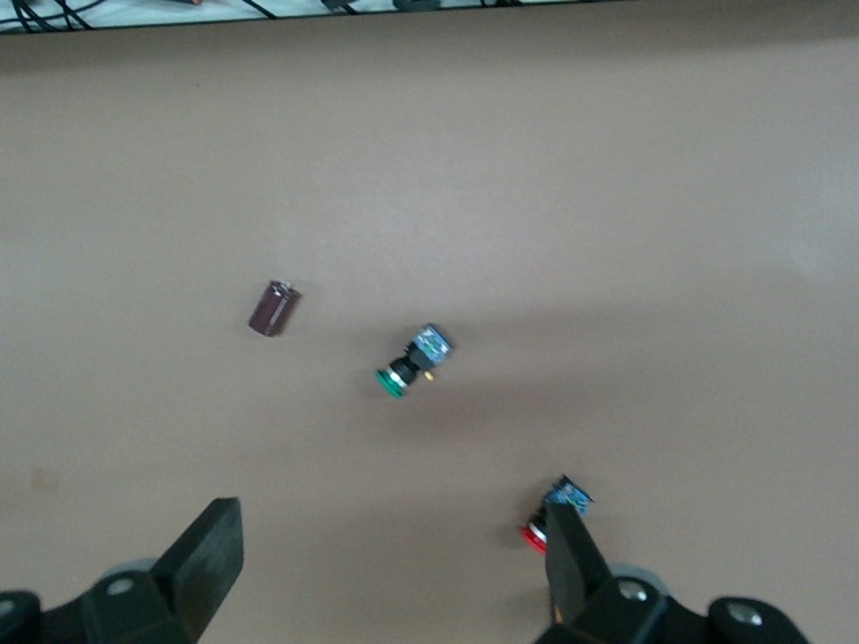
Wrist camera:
1. Please give the horizontal and the vertical move that line up the jaws with the small dark component near column 278, row 301.
left by 14cm, up by 4cm
2. How far in front of the end effector tip, along its axis, is the small dark component near column 278, row 301?
36cm
